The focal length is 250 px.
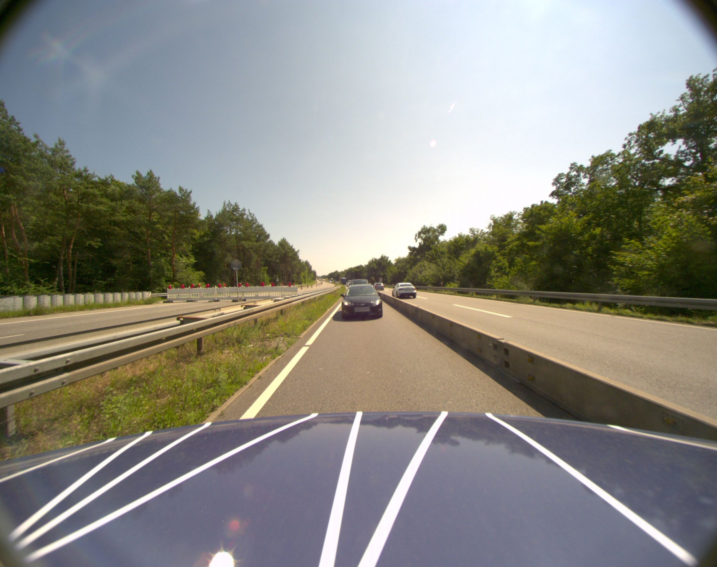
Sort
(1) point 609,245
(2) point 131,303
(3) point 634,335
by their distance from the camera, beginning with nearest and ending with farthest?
(3) point 634,335 < (2) point 131,303 < (1) point 609,245

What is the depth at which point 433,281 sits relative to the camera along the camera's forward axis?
42449mm

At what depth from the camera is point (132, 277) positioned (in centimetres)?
2967

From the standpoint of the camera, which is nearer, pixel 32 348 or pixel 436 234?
pixel 32 348

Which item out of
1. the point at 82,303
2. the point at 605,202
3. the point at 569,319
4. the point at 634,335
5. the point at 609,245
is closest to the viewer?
the point at 634,335

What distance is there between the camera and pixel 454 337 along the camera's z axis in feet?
19.7

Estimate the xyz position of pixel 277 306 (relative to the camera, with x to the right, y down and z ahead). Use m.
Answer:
(-2.70, 0.66, 8.19)

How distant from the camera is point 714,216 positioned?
1071 centimetres

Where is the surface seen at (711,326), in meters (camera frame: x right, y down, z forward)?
(10.51, 1.20, 7.52)

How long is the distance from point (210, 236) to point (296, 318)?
41.1 m

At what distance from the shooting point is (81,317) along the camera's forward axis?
11398 mm

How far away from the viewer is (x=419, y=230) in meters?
74.2

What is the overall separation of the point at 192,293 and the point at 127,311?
5.74 m

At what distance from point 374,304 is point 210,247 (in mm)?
41387

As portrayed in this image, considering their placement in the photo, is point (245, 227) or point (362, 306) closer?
point (362, 306)

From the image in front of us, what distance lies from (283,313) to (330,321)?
2.28 meters

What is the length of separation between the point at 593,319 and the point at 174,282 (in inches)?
1640

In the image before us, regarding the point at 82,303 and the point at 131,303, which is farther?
the point at 131,303

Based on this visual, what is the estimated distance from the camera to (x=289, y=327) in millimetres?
8327

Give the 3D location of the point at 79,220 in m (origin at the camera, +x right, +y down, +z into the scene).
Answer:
(-26.97, -6.35, 24.21)

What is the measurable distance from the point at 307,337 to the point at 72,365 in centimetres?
530

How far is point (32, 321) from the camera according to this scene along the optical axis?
10.5m

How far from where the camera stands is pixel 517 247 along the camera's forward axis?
22832mm
